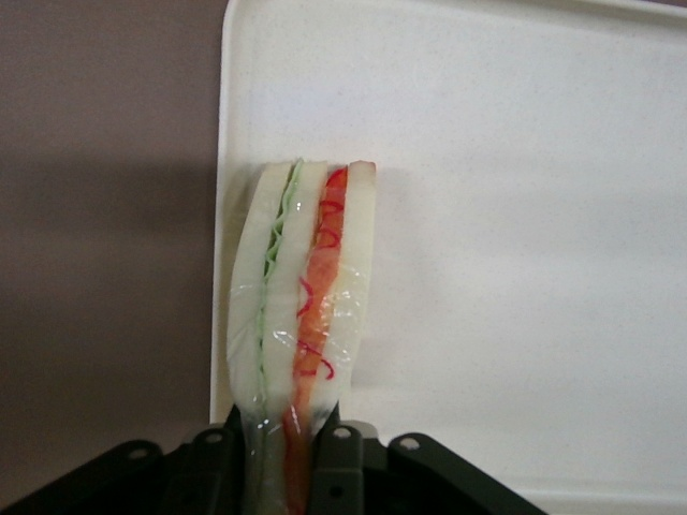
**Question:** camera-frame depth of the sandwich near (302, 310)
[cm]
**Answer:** Its depth is about 13cm.

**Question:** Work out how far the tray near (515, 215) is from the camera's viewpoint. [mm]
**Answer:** 205mm or so.

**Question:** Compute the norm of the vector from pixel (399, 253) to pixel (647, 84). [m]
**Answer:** Somewhere around 0.14m.

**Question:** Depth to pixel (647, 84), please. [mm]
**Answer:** It's roughly 193mm from the lens.

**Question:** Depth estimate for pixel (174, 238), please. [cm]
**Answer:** 20cm.

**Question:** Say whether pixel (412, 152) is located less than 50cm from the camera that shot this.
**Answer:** Yep

